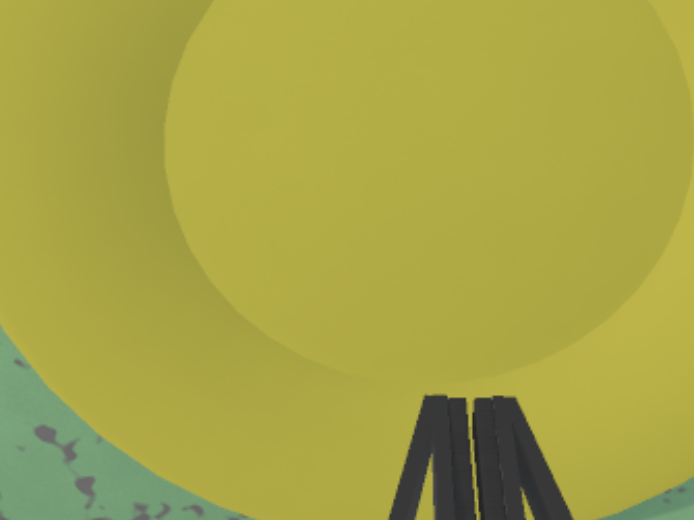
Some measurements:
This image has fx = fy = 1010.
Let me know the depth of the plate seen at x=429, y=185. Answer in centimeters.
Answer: 20.6
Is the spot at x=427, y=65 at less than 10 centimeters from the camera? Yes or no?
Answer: No
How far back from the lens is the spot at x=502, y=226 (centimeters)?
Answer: 21.0
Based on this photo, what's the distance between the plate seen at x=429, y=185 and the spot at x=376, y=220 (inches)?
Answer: 0.5
